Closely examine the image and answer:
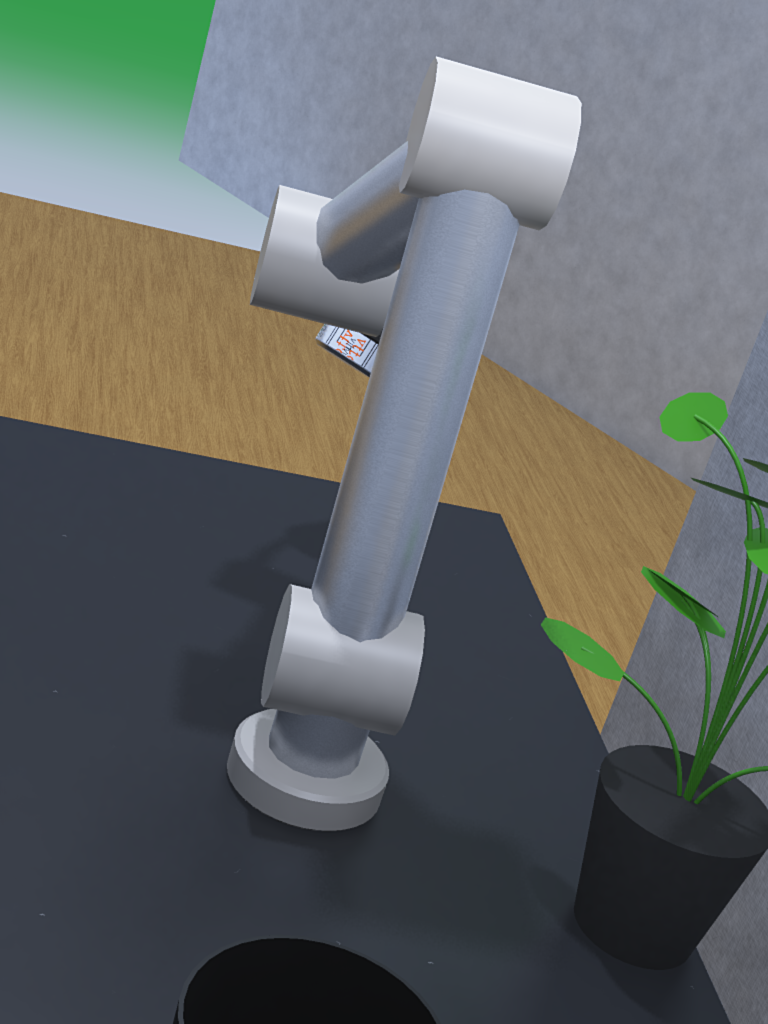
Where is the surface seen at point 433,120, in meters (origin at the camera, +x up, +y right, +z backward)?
(0.278, 0.035, -1.187)

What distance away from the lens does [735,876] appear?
1264 millimetres

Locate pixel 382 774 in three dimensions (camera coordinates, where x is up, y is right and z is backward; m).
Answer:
(-0.218, -0.001, -1.387)

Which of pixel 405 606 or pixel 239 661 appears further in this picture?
pixel 239 661

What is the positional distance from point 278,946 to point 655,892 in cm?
33.3

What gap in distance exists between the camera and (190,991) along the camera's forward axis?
1.024 metres

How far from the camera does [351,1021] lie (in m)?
1.095

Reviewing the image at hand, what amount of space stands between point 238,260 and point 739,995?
3816 millimetres

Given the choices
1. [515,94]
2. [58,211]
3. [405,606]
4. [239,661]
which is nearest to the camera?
[515,94]

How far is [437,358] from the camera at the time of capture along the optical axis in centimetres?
124.8

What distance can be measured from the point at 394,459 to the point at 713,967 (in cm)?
83.8

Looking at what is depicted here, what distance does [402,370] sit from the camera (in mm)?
1256

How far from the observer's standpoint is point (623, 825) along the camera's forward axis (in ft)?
4.140

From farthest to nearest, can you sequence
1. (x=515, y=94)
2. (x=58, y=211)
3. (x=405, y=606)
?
(x=58, y=211)
(x=405, y=606)
(x=515, y=94)

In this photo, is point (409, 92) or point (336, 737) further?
point (409, 92)

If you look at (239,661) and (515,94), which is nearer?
(515,94)

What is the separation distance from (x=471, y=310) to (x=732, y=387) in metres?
3.290

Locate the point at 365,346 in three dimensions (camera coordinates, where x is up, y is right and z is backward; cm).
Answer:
(16.7, -1.9, -168.8)

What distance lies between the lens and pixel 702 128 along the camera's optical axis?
4420mm

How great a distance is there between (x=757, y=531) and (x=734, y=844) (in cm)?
23.7

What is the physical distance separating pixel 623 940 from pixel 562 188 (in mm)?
577

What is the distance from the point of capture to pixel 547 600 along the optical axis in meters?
3.654

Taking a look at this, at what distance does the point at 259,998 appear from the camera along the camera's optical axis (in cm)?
109.0
